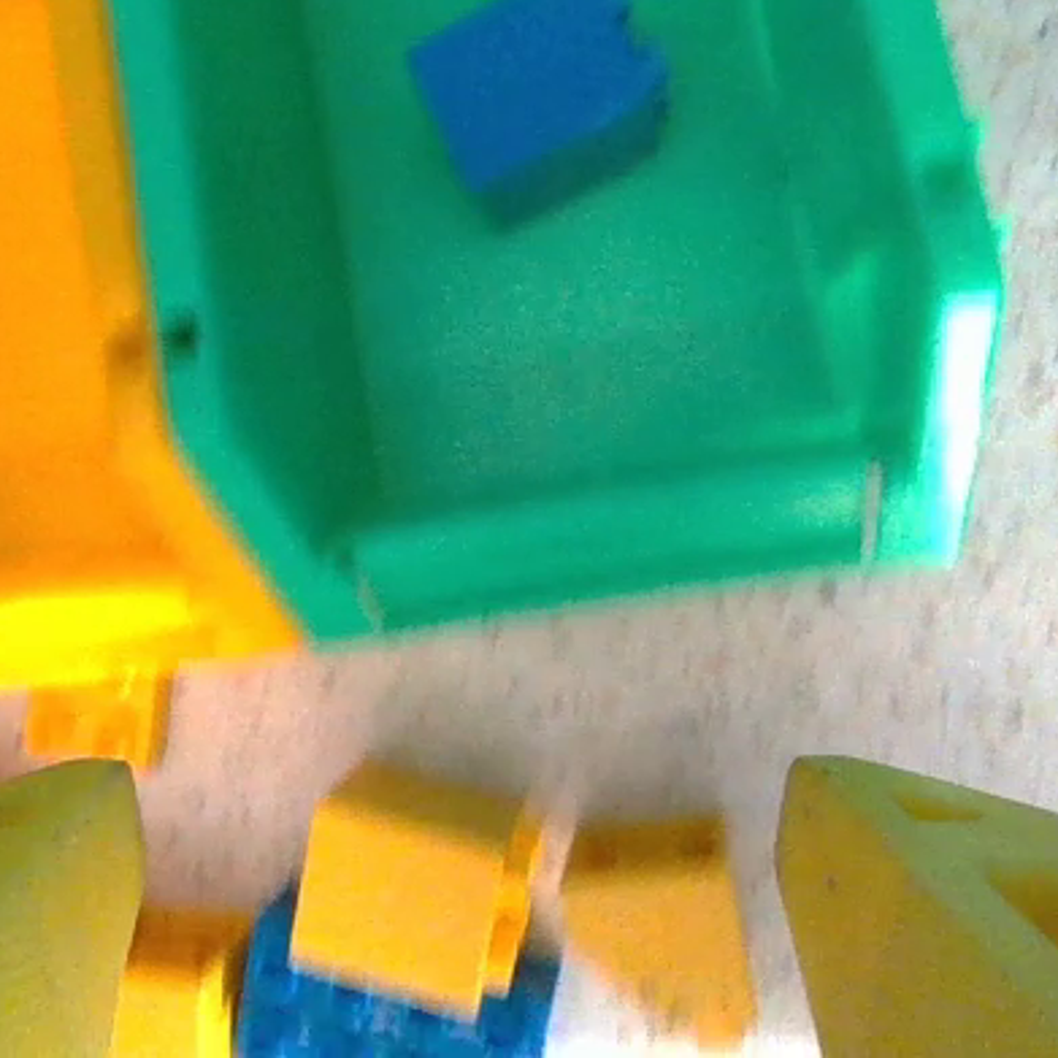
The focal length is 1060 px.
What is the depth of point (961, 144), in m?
0.14
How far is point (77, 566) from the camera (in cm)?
20.6
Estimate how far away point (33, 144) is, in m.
0.26
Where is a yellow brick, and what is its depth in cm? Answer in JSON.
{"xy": [418, 875], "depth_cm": 20.1}
